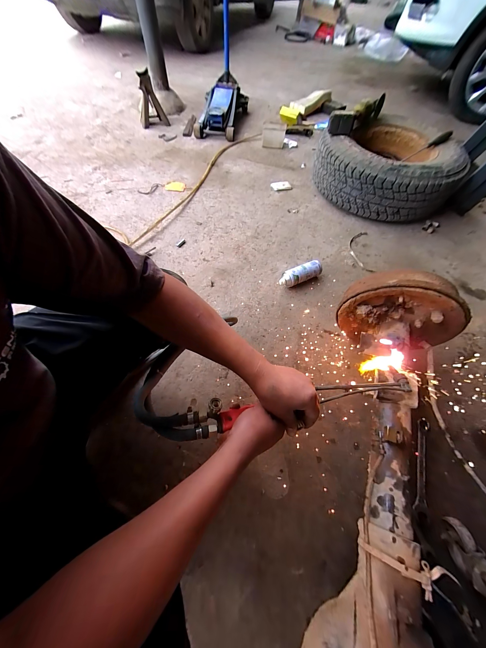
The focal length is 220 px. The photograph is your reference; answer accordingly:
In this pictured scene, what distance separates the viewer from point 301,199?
116.3 centimetres

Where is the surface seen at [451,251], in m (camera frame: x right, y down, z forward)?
(0.933, -0.325, 0.989)

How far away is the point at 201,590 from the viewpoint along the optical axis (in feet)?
1.567

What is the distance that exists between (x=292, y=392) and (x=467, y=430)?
0.690 metres

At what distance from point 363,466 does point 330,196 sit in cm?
113.7

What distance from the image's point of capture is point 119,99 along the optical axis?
1.690 m

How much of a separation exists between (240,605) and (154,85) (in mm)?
2520

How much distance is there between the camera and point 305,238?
1.033 meters

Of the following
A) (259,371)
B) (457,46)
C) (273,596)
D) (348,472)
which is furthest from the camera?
(457,46)

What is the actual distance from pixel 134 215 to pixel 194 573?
4.178ft

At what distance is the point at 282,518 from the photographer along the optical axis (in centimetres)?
54.3

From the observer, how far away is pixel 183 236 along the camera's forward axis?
1.018 meters

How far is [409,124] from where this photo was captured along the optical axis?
106.6cm

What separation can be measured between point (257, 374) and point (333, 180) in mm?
1111

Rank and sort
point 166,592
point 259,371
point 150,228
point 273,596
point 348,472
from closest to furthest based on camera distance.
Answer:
point 166,592, point 259,371, point 273,596, point 348,472, point 150,228

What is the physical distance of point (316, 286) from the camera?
905mm

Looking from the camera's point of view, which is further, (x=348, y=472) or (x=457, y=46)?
(x=457, y=46)

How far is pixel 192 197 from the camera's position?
45.42 inches

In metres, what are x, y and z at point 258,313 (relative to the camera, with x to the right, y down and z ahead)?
(0.060, -0.040, 0.832)

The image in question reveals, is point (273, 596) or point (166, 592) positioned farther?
point (273, 596)

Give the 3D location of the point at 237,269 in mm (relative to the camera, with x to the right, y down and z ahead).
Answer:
(-23, -229, 930)

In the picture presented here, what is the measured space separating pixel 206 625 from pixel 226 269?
3.194 ft
